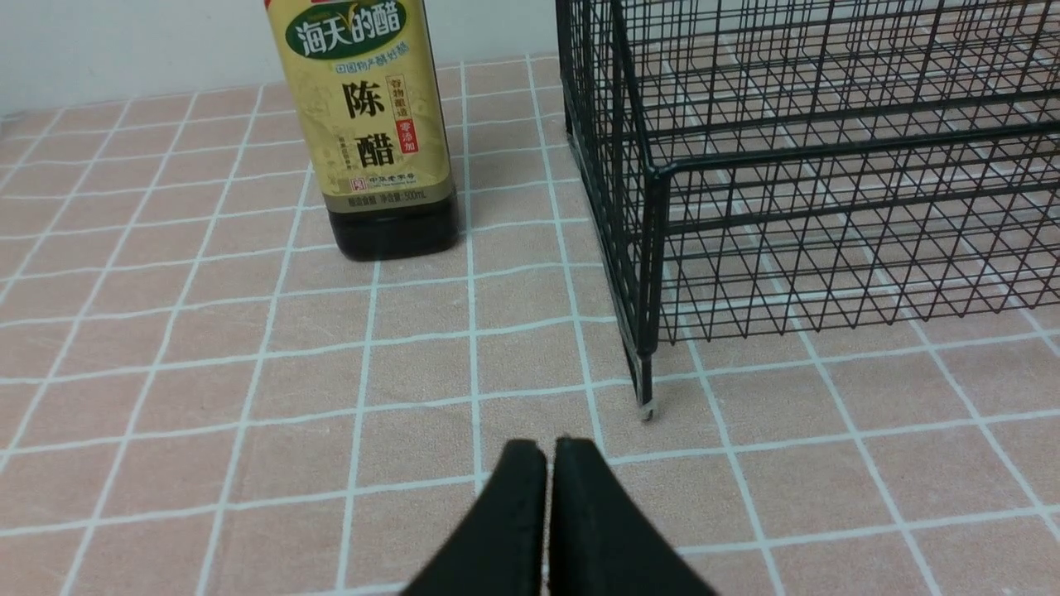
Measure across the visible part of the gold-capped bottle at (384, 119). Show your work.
Physical size: about 6.0 cm
Opposite edges: (304, 134), (441, 110)
Size in pixels = sqrt((441 - 304)^2 + (134 - 110)^2) = 139 px
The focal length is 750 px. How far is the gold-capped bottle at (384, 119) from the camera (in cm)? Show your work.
Distance = focal length * physical size / size in pixels = 750 * 6.0 / 139 = 32.4 cm
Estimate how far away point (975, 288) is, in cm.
32.0
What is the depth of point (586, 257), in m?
0.369
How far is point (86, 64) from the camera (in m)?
0.530
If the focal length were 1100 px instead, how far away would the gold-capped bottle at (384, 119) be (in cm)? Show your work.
Distance = focal length * physical size / size in pixels = 1100 * 6.0 / 139 = 47.5 cm
